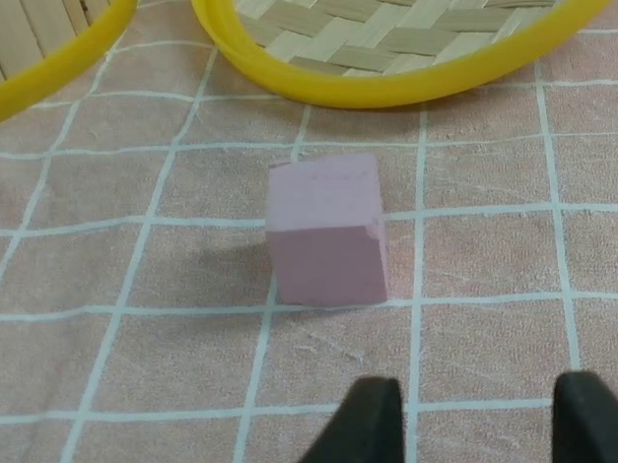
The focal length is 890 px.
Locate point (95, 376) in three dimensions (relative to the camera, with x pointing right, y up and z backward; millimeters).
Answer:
(-63, -44, -284)

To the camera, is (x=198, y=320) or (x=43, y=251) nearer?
(x=198, y=320)

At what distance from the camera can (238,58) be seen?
384mm

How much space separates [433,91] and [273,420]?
0.146 metres

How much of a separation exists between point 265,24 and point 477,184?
0.145m

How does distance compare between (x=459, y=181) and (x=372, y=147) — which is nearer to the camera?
(x=459, y=181)

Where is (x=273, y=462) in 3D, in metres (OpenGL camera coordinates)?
(-0.009, -0.063, -0.250)

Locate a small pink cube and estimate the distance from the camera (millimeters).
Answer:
[326, 243], 270 millimeters

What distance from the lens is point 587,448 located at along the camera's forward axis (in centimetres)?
9.1

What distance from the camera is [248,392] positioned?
0.882 feet

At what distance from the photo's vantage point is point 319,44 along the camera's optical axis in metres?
0.393

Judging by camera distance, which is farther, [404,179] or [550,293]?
[404,179]

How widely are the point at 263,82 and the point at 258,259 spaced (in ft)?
0.326

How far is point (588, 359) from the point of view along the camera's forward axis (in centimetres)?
25.5

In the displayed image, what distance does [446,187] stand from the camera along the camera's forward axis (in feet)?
1.047

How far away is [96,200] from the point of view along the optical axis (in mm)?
345

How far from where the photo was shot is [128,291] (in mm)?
308

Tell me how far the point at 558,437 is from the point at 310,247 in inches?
6.62
